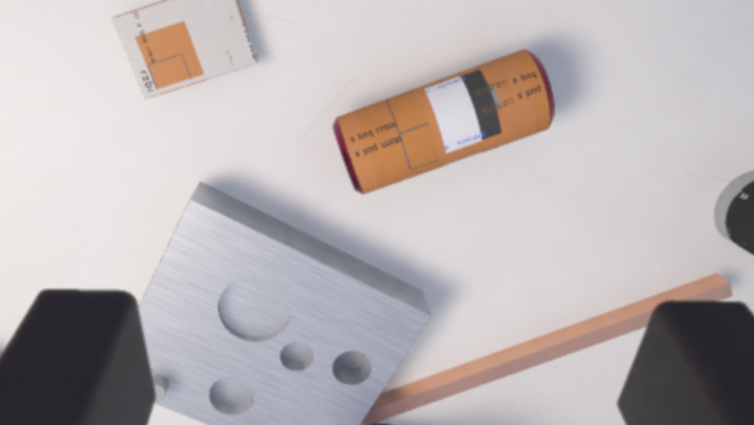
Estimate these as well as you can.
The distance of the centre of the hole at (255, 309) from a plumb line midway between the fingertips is 6.4 in.
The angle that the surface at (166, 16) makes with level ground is 0 deg.
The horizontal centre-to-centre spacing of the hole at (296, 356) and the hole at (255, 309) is 1.9 in.
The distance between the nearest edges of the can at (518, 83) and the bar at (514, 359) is 6.6 in.
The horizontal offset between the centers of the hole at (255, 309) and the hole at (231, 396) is 2.9 in.
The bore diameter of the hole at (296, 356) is 1.0 in.
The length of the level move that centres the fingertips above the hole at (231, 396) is 9.3 in.
